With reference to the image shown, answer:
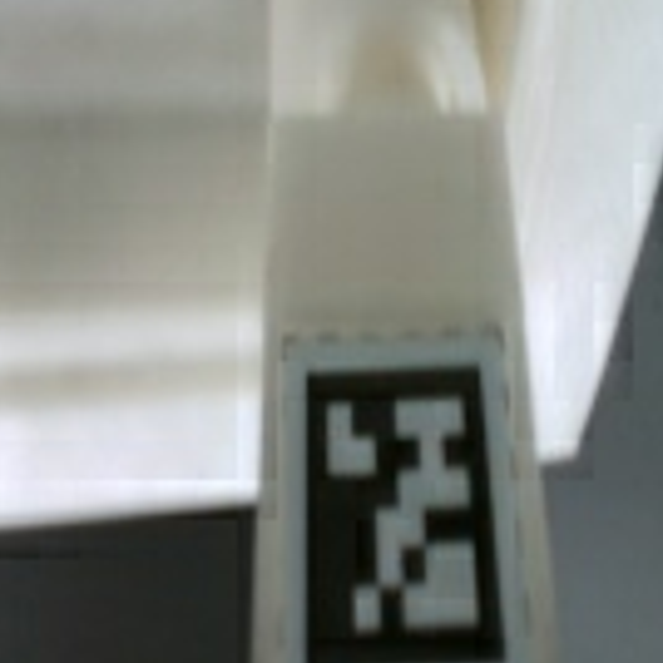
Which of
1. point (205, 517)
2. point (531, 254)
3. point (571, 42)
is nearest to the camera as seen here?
point (571, 42)

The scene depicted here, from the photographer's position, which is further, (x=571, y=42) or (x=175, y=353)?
(x=175, y=353)

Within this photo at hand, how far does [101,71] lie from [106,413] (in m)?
0.04

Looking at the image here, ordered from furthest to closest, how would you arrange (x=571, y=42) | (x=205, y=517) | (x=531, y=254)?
(x=205, y=517) → (x=531, y=254) → (x=571, y=42)

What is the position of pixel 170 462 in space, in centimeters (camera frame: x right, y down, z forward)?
(-3.0, 1.4, 14.9)

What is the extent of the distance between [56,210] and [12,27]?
20mm

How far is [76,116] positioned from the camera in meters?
0.15

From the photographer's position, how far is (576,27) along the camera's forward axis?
0.11 metres

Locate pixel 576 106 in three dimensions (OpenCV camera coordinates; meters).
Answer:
(0.038, -0.020, 0.120)

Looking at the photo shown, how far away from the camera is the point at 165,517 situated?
221 mm

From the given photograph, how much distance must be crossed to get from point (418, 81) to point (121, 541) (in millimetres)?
146

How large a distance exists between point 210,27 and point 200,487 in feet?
0.16

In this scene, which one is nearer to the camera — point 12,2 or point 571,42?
point 571,42

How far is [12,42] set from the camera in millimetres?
142

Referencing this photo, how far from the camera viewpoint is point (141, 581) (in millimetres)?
235

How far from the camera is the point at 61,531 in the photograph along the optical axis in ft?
0.72

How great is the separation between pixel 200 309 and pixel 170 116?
24mm

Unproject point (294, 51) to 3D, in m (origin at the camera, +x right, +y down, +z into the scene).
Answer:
(-0.005, -0.023, 0.114)

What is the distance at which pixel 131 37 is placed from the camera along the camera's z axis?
0.469 feet

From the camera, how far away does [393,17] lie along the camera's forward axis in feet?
0.35

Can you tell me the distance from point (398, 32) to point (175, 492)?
0.07 m

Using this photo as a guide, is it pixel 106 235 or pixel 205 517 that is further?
pixel 205 517

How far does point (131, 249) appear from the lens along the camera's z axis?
0.446 feet
